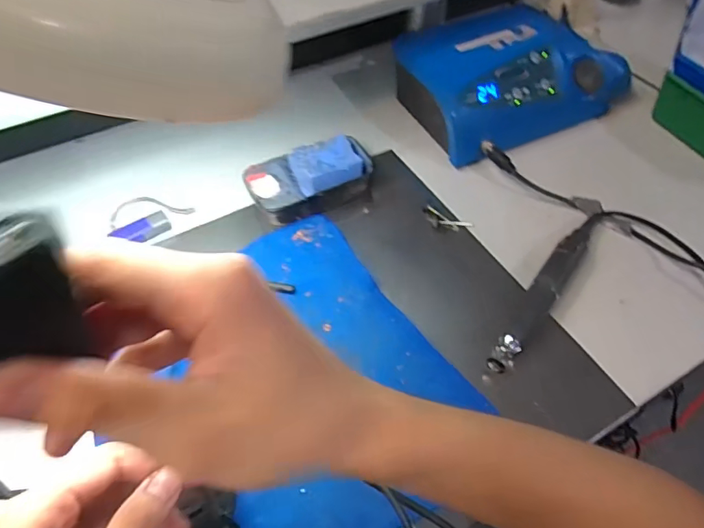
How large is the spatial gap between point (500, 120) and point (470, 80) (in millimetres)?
55

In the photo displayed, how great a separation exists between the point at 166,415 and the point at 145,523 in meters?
0.104

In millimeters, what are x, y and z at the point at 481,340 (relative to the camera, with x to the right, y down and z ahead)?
(111, 66, 411)

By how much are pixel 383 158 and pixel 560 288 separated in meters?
0.253

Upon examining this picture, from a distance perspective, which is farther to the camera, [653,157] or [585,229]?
[653,157]

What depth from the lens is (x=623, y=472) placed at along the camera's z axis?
0.801ft

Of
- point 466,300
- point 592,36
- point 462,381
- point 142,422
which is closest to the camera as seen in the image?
point 142,422

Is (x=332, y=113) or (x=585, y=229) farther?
(x=332, y=113)

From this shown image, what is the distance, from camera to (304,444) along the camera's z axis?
170mm

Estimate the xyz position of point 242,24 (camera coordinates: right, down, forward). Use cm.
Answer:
(-4.9, -10.8, 22.3)

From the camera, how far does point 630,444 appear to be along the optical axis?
19.66 inches

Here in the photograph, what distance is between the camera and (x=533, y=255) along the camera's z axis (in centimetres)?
46.1

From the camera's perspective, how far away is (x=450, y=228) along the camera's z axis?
1.611ft

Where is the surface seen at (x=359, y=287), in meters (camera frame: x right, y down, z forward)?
(0.007, 0.021, 0.443)

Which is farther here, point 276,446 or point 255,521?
point 255,521

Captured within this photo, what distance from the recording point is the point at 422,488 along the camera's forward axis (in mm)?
206

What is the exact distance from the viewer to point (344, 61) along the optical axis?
71.1 cm

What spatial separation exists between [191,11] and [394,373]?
0.288 m

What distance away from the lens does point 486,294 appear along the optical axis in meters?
0.437

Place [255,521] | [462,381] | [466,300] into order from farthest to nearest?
1. [466,300]
2. [462,381]
3. [255,521]

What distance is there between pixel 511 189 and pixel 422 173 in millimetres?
100

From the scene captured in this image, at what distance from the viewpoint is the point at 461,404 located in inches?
14.81

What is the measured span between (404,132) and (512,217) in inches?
6.78
